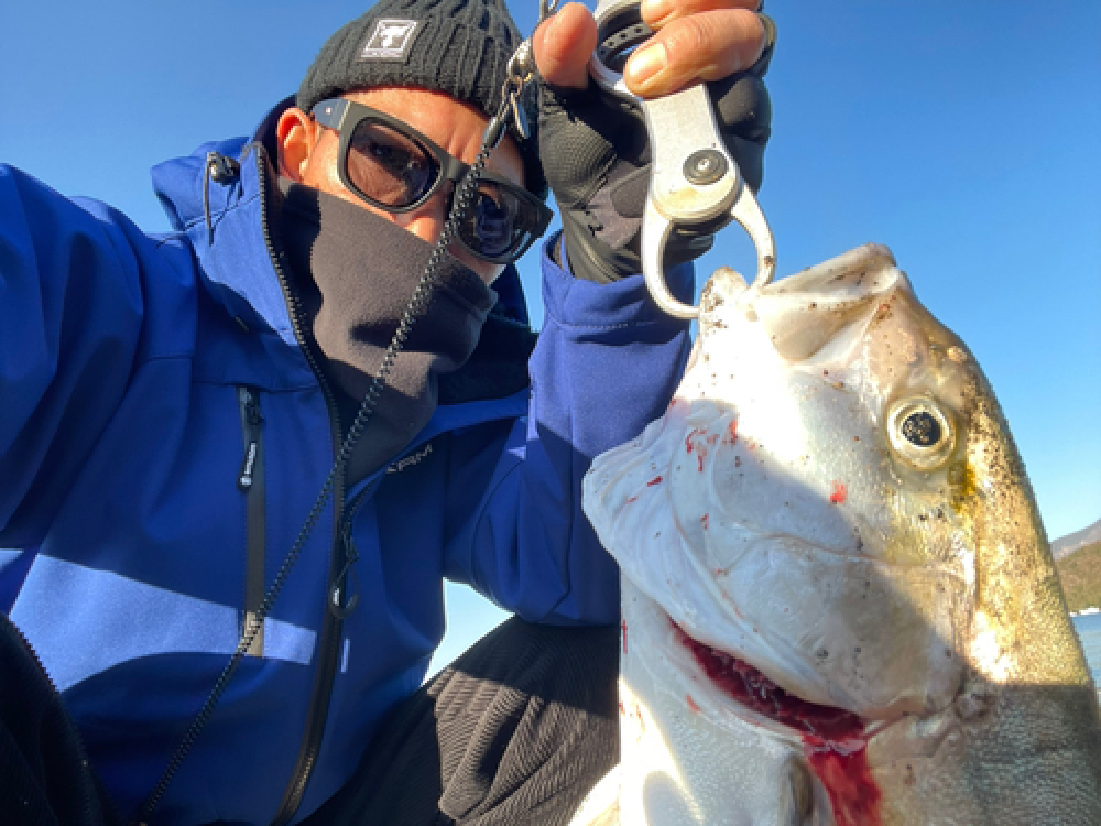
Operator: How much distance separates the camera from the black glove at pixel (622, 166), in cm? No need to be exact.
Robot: 52 cm
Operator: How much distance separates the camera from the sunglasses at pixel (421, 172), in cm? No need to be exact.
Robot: 59 cm
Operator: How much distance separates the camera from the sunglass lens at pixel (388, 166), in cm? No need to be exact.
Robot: 59 cm
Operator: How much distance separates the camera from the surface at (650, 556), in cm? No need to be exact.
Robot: 37 cm
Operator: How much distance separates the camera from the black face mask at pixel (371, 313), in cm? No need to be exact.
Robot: 55 cm
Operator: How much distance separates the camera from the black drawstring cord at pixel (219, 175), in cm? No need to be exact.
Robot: 56 cm
